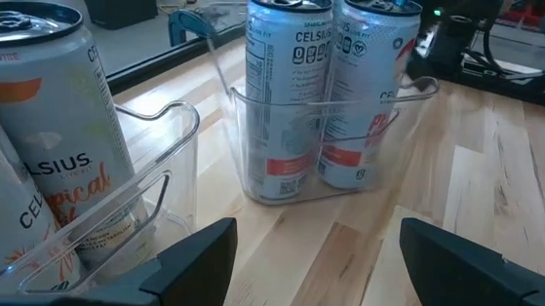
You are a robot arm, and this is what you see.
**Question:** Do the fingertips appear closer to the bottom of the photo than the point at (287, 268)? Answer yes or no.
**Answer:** No

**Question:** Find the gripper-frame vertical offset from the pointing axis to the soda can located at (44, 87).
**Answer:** 4.7 cm up

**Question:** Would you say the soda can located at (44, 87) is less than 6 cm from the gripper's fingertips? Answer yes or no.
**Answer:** No

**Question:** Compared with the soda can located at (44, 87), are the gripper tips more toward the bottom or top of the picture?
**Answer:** Bottom

